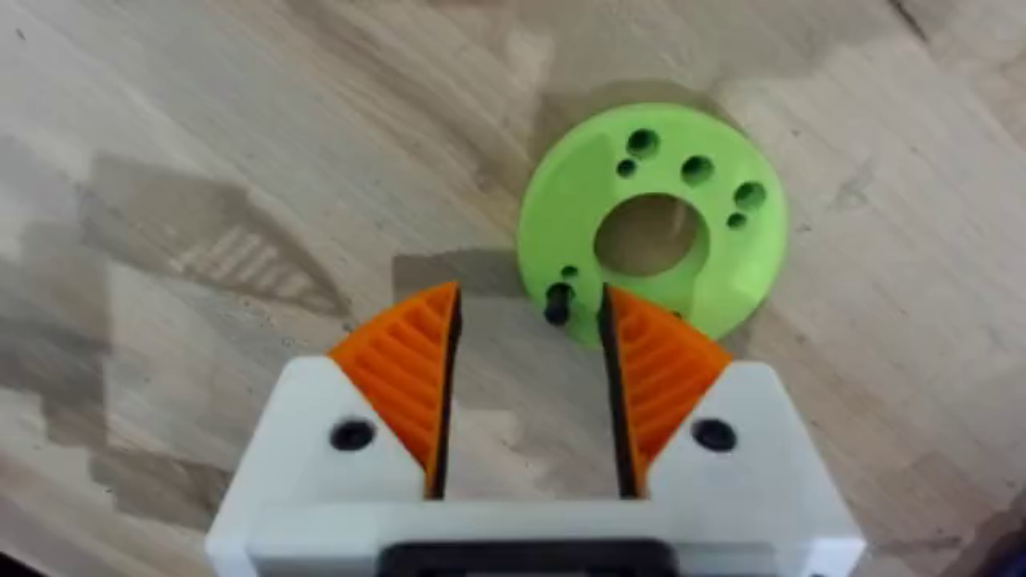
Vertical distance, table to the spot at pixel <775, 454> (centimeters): 13.0
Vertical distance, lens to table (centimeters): 20.1
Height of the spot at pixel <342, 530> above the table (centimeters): 14.7
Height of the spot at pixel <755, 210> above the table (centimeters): 1.9
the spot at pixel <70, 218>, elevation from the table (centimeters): 0.0
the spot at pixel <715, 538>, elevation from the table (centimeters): 14.5
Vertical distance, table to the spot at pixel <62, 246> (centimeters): 0.0
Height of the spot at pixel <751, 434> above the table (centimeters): 12.6
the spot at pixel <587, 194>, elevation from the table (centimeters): 2.2
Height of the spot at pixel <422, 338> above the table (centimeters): 9.8
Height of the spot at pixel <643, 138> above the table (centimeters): 1.5
